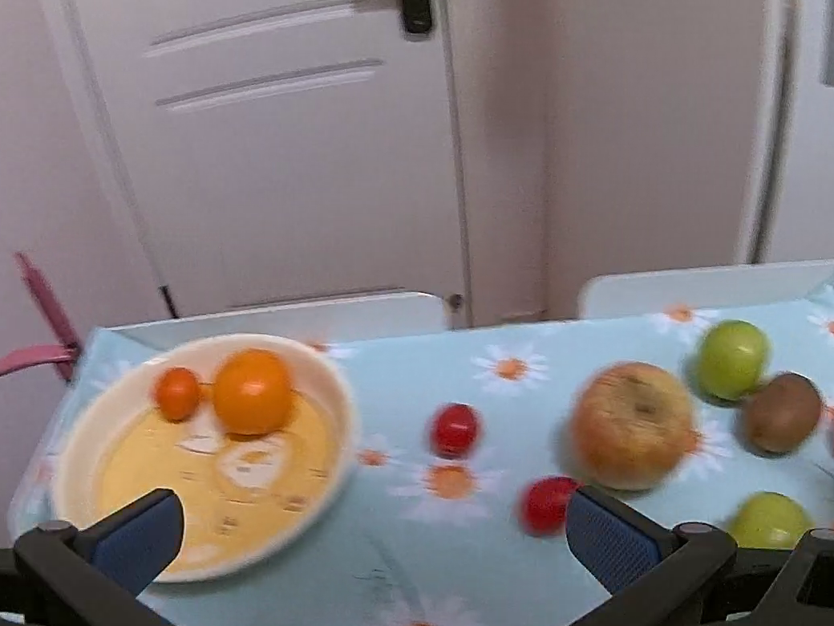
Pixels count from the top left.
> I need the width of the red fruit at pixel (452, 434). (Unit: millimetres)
Probably around 30mm.
